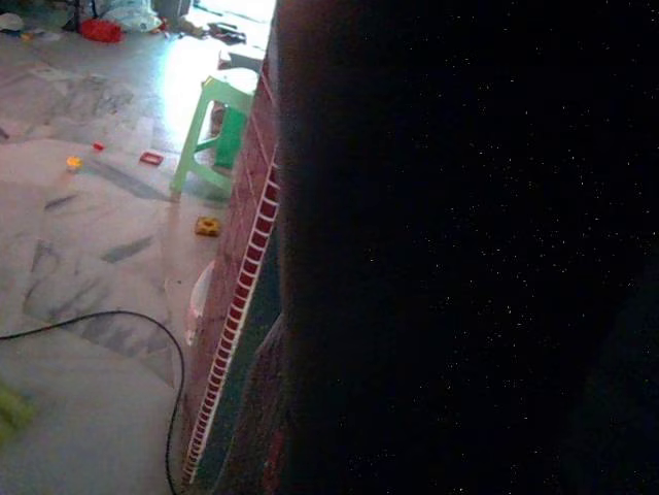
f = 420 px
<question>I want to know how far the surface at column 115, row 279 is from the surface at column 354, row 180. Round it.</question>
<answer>Approximately 115 centimeters</answer>
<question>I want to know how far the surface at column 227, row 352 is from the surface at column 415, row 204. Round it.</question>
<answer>Approximately 50 centimeters</answer>
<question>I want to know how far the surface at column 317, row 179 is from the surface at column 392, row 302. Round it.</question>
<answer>Approximately 2 centimeters</answer>
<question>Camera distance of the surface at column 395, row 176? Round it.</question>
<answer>Approximately 6 centimeters</answer>
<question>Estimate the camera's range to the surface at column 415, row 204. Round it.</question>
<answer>Approximately 6 centimeters</answer>
